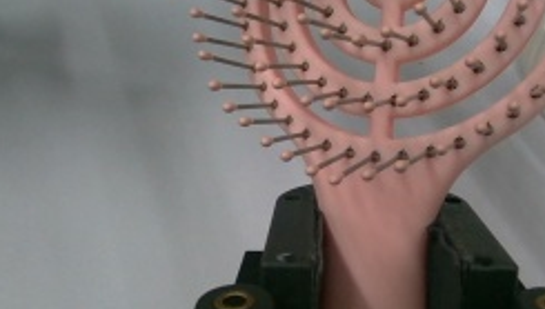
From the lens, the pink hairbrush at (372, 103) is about 84 millimetres away.
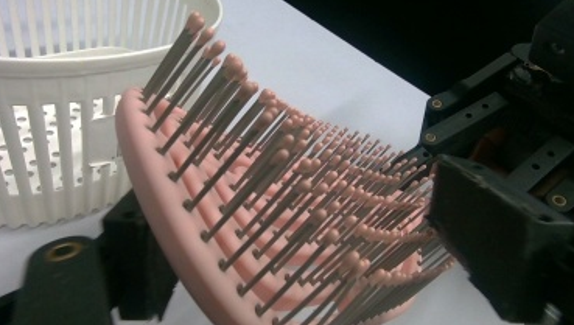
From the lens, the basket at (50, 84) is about 112 millimetres away.
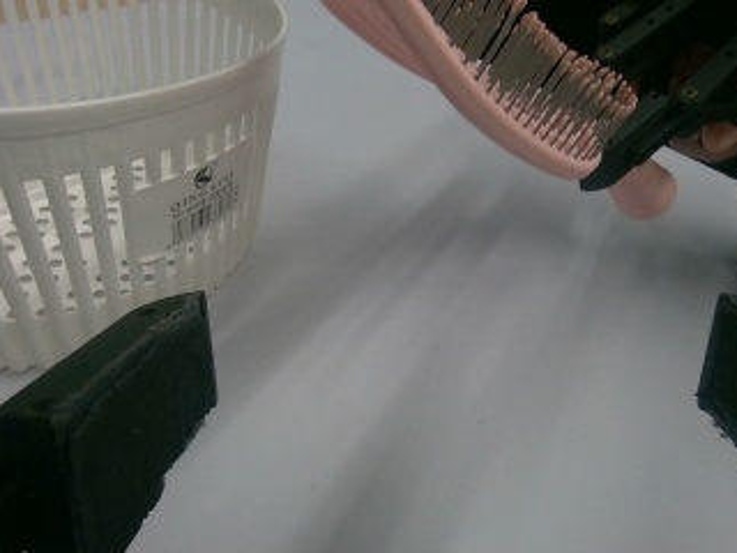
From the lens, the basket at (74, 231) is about 140 millimetres away.
